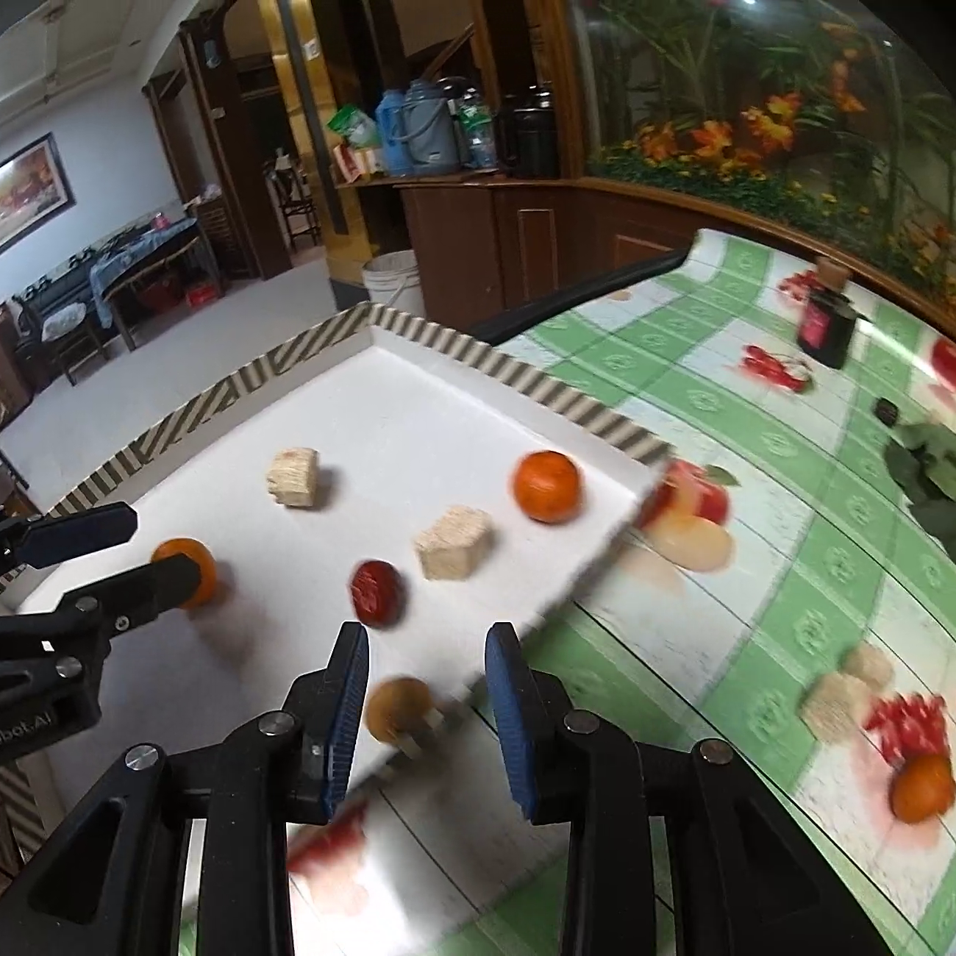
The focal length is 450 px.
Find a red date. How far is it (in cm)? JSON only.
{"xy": [377, 595], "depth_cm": 17.2}
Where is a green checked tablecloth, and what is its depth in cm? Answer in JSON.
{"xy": [748, 589], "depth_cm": 16.3}
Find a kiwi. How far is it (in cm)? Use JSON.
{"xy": [398, 707], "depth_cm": 14.0}
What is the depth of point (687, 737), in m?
0.132
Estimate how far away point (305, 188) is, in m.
3.237
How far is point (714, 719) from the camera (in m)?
0.134
